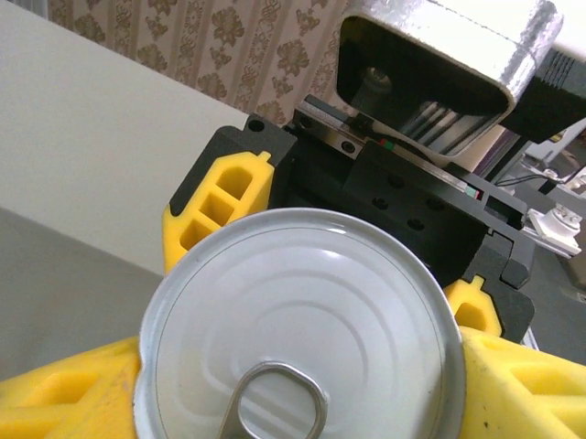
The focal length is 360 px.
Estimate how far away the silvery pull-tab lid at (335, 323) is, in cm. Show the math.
True size ~ 7.0 cm
Endpoints: (142, 323), (455, 323)
Size in pixels = 455 - 142 = 313 px
Distance from the camera = focal length * true size / size in pixels = 360 * 7.0 / 313 = 8.1 cm
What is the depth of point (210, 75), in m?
0.764
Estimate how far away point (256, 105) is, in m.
0.785
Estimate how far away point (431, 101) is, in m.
0.089
